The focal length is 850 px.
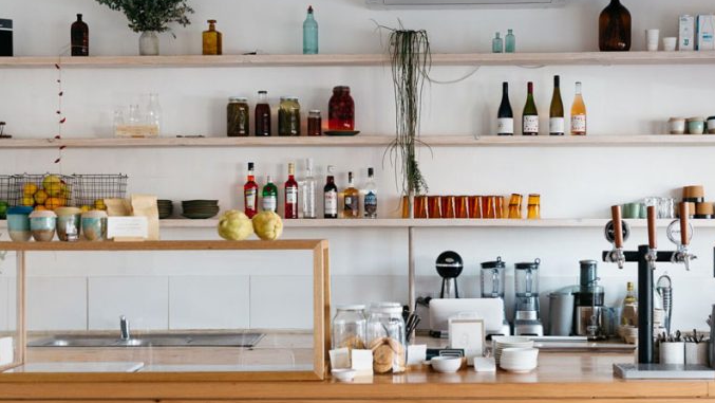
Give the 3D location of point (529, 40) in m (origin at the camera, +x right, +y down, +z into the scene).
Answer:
(0.90, -0.84, 4.43)

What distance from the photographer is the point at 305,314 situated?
8.23 ft

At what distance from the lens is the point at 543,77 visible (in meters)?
4.41

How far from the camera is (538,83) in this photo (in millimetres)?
4408

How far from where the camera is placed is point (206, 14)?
4594mm

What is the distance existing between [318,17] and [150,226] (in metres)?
2.23

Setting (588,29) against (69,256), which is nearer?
(69,256)

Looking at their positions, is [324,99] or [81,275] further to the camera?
[324,99]

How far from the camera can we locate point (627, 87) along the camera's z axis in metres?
4.36

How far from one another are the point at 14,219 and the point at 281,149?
6.77 feet

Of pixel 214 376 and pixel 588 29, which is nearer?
pixel 214 376

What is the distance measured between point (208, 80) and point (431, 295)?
162cm

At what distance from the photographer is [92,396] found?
244 cm

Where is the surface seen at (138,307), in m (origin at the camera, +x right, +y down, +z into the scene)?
(-0.72, 0.35, 2.88)

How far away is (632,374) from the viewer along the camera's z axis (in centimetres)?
234

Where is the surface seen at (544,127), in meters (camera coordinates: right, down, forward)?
(0.97, -0.39, 4.39)

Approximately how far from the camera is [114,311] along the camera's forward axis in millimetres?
2911

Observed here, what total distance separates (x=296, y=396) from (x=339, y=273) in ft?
7.04

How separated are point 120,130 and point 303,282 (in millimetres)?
2299

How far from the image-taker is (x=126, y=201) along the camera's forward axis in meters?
2.61

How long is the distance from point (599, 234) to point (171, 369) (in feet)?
8.65
